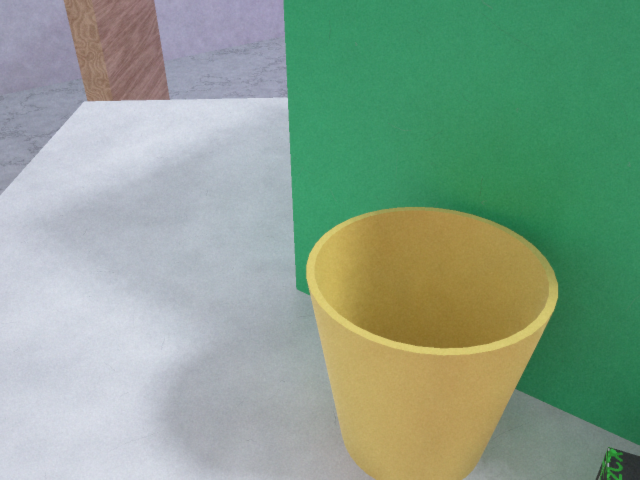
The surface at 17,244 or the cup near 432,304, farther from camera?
surface at 17,244
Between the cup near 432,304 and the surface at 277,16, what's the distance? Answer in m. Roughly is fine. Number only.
4.33
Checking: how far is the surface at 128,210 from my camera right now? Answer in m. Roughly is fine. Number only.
0.44
